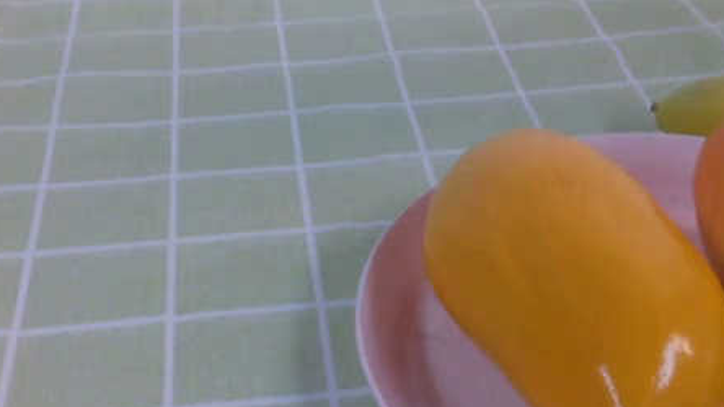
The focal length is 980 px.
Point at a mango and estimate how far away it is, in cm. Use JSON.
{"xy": [560, 267], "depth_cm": 24.3}
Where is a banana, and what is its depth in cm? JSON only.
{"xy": [698, 106], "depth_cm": 35.1}
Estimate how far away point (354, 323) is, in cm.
30.9
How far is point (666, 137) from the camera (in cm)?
34.1
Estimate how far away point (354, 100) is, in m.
0.41
